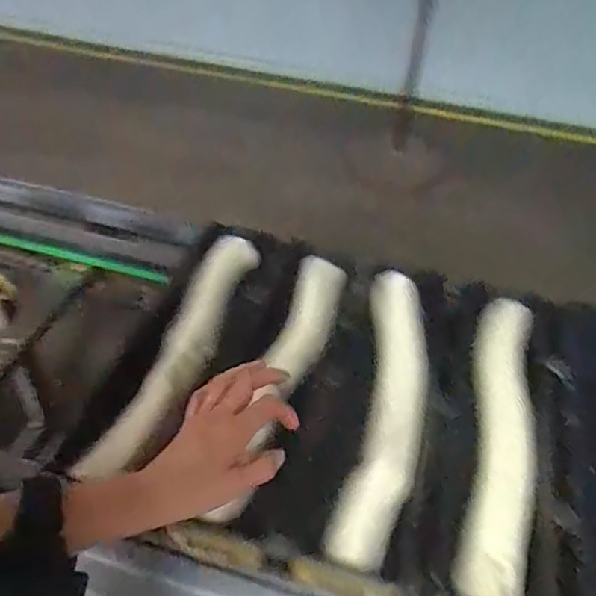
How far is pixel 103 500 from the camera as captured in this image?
411 millimetres

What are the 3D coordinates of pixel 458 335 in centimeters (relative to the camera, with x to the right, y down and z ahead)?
(18.7, 4.4, 68.5)

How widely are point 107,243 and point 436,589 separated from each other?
0.650 meters

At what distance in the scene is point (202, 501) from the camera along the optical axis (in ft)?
1.412

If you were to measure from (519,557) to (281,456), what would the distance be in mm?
224

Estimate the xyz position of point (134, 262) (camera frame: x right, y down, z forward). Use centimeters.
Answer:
(-24.2, -5.3, 87.1)

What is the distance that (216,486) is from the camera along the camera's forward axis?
1.425 feet

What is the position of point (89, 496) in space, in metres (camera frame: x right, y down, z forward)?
(-0.146, 0.139, 0.412)

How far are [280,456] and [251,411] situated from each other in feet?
0.141

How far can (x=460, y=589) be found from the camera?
46.7 cm

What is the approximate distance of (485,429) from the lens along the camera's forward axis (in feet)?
1.853

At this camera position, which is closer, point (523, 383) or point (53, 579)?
point (53, 579)

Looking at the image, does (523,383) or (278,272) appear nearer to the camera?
(523,383)

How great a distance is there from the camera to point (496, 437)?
56.2 centimetres

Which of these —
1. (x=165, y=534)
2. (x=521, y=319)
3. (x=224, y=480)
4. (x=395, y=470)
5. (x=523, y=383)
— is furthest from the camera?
(x=521, y=319)

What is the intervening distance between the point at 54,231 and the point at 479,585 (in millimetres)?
723

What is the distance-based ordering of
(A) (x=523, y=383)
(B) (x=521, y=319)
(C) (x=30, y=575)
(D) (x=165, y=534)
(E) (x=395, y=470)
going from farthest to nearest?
1. (B) (x=521, y=319)
2. (A) (x=523, y=383)
3. (E) (x=395, y=470)
4. (D) (x=165, y=534)
5. (C) (x=30, y=575)

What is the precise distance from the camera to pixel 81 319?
38.46 inches

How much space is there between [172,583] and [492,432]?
1.055 ft

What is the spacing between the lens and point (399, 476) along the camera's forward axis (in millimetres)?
540

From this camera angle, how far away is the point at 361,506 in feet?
1.634

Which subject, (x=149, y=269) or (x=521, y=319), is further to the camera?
(x=149, y=269)

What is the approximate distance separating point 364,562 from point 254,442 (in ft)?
0.443
